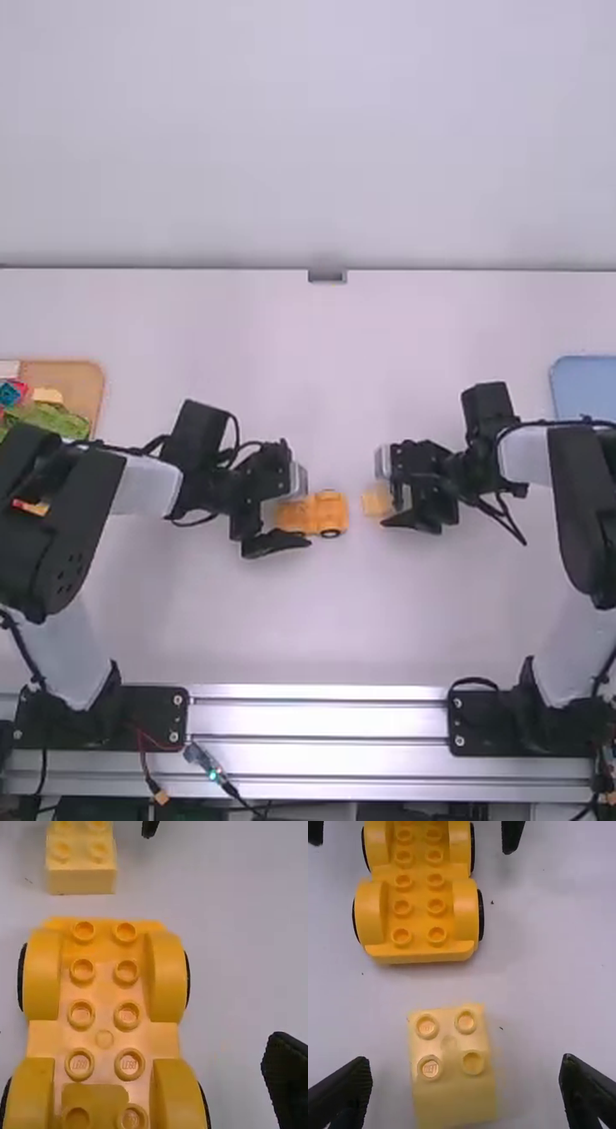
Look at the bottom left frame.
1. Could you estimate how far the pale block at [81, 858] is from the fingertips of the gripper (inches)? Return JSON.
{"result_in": 3.5}
